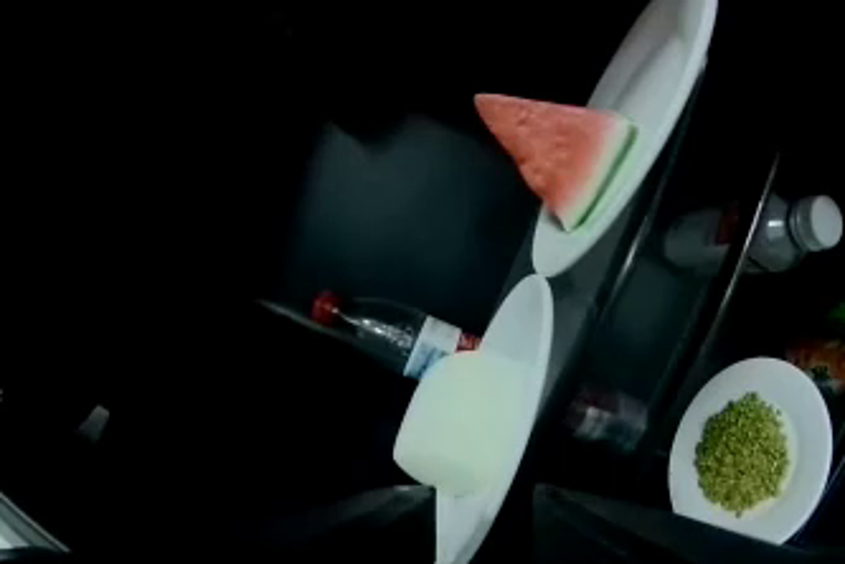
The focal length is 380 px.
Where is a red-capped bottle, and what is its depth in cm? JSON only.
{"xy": [384, 326], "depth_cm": 35.3}
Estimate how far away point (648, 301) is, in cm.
40.0
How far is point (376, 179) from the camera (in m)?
0.374
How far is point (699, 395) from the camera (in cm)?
31.5
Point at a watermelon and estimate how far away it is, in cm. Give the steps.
Location: (559, 153)
Edges: (515, 166), (593, 109)
Size in pixels = √((593 − 515)² + (166 − 109)²) = 97 px
Physical size ≈ 4.2 cm
Depth = focal length × physical size / size in pixels = 380 × 4.2 / 97 = 16.5 cm
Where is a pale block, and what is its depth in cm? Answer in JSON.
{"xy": [470, 420], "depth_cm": 15.5}
